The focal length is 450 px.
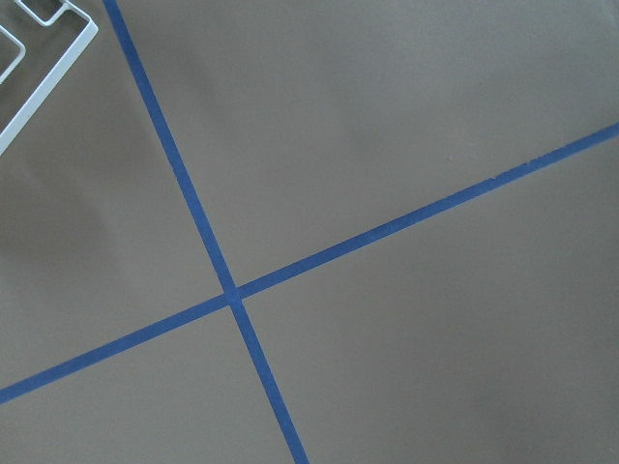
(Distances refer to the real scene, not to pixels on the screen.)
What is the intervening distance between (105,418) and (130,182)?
0.591 ft

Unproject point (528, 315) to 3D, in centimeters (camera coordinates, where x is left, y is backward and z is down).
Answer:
(-18.0, -36.9, 6.7)

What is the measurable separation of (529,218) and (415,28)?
0.187m

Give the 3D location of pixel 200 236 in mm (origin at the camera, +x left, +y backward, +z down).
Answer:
(86, -353, 1)

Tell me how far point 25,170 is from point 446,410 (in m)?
0.379

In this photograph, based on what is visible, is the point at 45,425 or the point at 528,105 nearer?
the point at 45,425

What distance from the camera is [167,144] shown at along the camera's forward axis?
0.356 meters

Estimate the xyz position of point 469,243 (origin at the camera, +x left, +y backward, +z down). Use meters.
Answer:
(-0.131, -0.370, 0.007)

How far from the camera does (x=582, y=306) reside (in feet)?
1.225

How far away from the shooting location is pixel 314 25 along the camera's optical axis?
1.224 feet

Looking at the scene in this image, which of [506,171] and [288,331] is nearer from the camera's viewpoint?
[288,331]

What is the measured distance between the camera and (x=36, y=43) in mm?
352

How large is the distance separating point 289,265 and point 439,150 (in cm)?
15.7

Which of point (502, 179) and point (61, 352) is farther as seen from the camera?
point (502, 179)

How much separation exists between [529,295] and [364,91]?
0.711ft

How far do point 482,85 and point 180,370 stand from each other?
0.339 m

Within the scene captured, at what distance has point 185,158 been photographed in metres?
0.357

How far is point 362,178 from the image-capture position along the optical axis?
14.44 inches

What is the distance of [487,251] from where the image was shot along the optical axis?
0.371 metres

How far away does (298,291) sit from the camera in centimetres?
35.6

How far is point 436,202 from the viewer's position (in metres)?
0.370
